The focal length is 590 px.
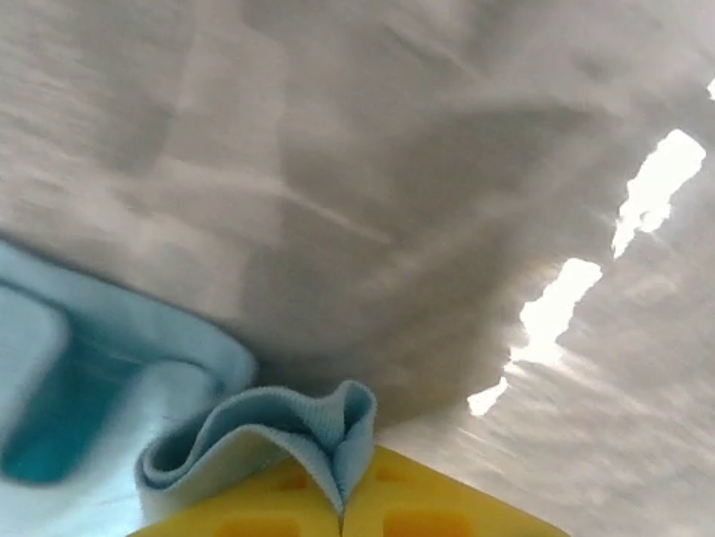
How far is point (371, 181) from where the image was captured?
0.074 meters

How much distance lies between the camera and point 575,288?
78 millimetres

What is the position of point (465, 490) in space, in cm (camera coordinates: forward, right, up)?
(7.7, 1.4, -2.9)

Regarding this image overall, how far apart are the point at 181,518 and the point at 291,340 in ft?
0.097

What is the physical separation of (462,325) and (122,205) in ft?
0.166

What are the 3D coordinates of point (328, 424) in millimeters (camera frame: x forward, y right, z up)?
(82, -4, -22)

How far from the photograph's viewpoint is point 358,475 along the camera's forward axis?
8.0 centimetres

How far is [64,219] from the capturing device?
0.274 feet

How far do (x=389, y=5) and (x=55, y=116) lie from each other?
0.150 ft

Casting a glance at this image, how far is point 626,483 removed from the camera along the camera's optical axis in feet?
0.317

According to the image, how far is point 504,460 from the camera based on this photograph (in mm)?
98

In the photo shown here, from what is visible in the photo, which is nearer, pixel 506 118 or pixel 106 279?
pixel 506 118

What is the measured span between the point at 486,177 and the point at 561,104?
0.012 meters

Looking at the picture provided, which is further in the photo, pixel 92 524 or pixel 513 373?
pixel 92 524

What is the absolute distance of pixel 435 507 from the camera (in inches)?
2.88

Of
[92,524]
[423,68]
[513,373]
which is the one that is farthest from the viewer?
[92,524]

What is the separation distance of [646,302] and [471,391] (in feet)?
0.091

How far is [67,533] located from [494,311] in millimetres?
103

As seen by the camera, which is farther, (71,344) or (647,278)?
(71,344)

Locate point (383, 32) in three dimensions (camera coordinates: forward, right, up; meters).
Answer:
(0.064, 0.003, 0.026)

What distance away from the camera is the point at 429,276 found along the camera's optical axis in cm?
8.0

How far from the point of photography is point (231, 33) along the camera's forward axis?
0.216ft

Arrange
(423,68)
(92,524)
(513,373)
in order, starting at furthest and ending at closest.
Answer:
1. (92,524)
2. (513,373)
3. (423,68)
